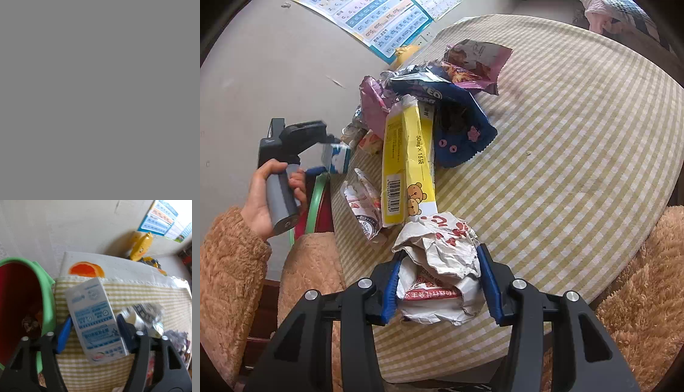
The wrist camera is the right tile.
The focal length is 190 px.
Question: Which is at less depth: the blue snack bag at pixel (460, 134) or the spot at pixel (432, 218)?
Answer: The spot at pixel (432, 218)

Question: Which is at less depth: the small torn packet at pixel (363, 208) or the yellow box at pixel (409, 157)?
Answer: The yellow box

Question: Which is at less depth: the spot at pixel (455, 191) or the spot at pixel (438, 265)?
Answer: The spot at pixel (438, 265)

